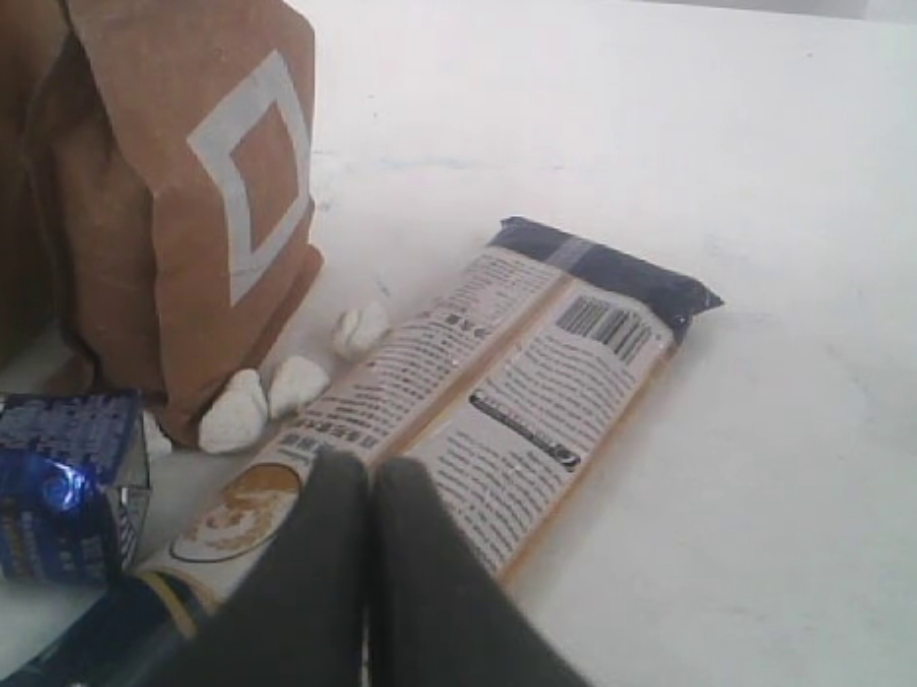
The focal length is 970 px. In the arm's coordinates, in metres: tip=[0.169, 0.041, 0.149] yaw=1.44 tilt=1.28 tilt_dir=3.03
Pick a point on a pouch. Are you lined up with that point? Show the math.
Pouch: pixel (187, 134)
Where the gripper would land if it went straight down: below the image
Offset right in the image ~ -0.057 m
Offset up in the image ~ 0.185 m
Image right, in the arm's axes = (cos(yaw), sin(yaw)) = (cos(1.44), sin(1.44)) = (0.130, 0.991)
Image up, in the arm's axes = (-sin(yaw), cos(yaw)) = (-0.991, 0.130)
Move = offset right * image right + offset up * image up = -0.057 * (0.130, 0.991) + 0.185 * (-0.991, 0.130) = (-0.191, -0.032) m
Goal = tip + move = (0.169, 0.041) + (-0.191, -0.032) = (-0.022, 0.009) m
Length of the move = sqrt((-0.191)**2 + (-0.032)**2) = 0.194 m
Lined up (within 0.02 m)? 0.194 >= 0.02, so no
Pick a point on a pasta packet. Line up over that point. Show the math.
Pasta packet: pixel (532, 373)
Where the gripper would land if it went straight down: below the image
Offset right in the image ~ 0.055 m
Offset up in the image ~ 0.181 m
Image right, in the arm's axes = (cos(yaw), sin(yaw)) = (cos(1.44), sin(1.44)) = (0.130, 0.991)
Image up, in the arm's axes = (-sin(yaw), cos(yaw)) = (-0.991, 0.130)
Move = offset right * image right + offset up * image up = 0.055 * (0.130, 0.991) + 0.181 * (-0.991, 0.130) = (-0.172, 0.078) m
Goal = tip + move = (0.169, 0.041) + (-0.172, 0.078) = (-0.003, 0.119) m
Length of the move = sqrt((-0.172)**2 + 0.078**2) = 0.189 m
Lined up already (within 0.02 m)? 0.189 >= 0.02, so no
